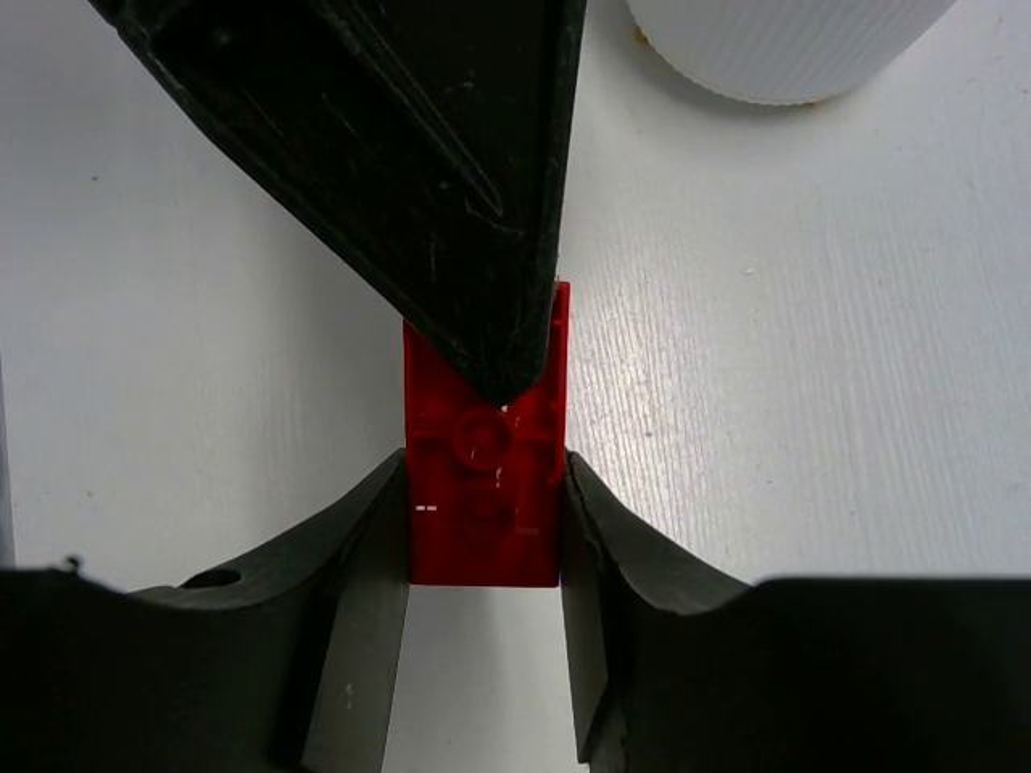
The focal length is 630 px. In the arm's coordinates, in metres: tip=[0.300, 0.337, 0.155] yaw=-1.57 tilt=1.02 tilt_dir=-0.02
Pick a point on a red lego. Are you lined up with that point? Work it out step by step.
Red lego: at (485, 462)
Going straight down, the gripper lands at: (489, 466)
Gap right in the image ≈ 0.000 m
Gap up in the image ≈ 0.000 m
Image right, in the arm's axes = (cos(yaw), sin(yaw)) = (cos(-1.57), sin(-1.57)) = (0.001, -1.000)
Image up, in the arm's axes = (-sin(yaw), cos(yaw)) = (1.000, 0.001)
Move = gap right × image right + gap up × image up = 0.000 × (0.001, -1.000) + 0.000 × (1.000, 0.001) = (0.000, 0.000) m
Target = tip + move = (0.300, 0.337) + (0.000, 0.000) = (0.300, 0.337) m
Distance to move = √(0.000² + 0.000²) = 0.000 m
Lined up (within 0.02 m)? 0.000 < 0.02, so yes
